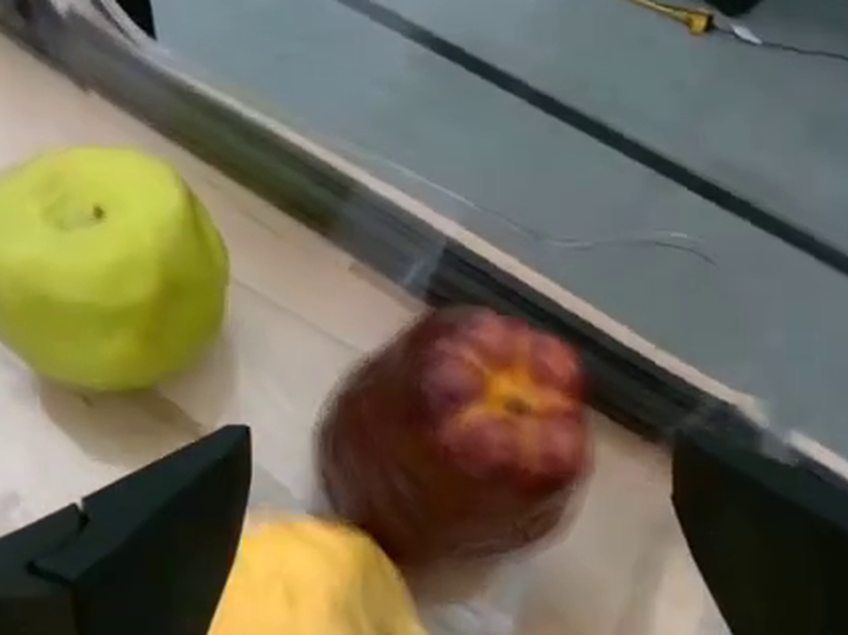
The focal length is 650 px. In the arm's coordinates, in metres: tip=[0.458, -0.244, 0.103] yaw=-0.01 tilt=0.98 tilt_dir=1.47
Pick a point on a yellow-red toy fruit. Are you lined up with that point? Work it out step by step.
Yellow-red toy fruit: pixel (459, 437)
Where the gripper would land if it went straight down: (388, 609)
Error right in the image ≈ 0.007 m
Error up in the image ≈ 0.019 m
Image right, in the arm's axes = (cos(yaw), sin(yaw)) = (cos(-0.01), sin(-0.01)) = (1.000, -0.010)
Image up, in the arm's axes = (-sin(yaw), cos(yaw)) = (0.010, 1.000)
Move = error right * image right + error up * image up = 0.007 * (1.000, -0.010) + 0.019 * (0.010, 1.000) = (0.007, 0.019) m
New position = tip + move = (0.458, -0.244) + (0.007, 0.019) = (0.465, -0.225) m
Length of the move = sqrt(0.007^2 + 0.019^2) = 0.02025 m
Lined up (within 0.02 m)? 0.02025 >= 0.02, so no
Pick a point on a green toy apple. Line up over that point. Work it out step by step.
Green toy apple: pixel (92, 266)
Where the gripper would land if it went straight down: (388, 609)
Error right in the image ≈ -0.088 m
Error up in the image ≈ 0.068 m
Image right, in the arm's axes = (cos(yaw), sin(yaw)) = (cos(-0.01), sin(-0.01)) = (1.000, -0.010)
Image up, in the arm's axes = (-sin(yaw), cos(yaw)) = (0.010, 1.000)
Move = error right * image right + error up * image up = -0.088 * (1.000, -0.010) + 0.068 * (0.010, 1.000) = (-0.087, 0.069) m
New position = tip + move = (0.458, -0.244) + (-0.087, 0.069) = (0.371, -0.175) m
Length of the move = sqrt((-0.087)^2 + 0.069^2) = 0.111 m
Lined up before moving (within 0.02 m)? 0.111 >= 0.02, so no
